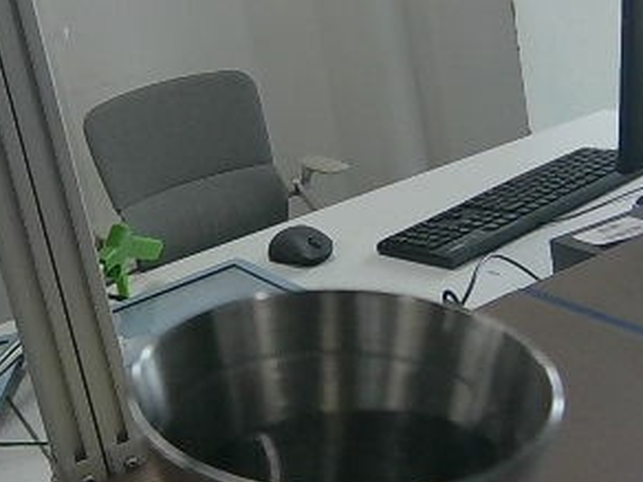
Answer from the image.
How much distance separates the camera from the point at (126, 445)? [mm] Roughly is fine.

About 723mm.

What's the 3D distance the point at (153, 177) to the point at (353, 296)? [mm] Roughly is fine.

I get 2210mm.

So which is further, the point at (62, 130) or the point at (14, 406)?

The point at (14, 406), I'd say.

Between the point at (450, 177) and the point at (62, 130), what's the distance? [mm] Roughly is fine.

I'd say 1075mm.

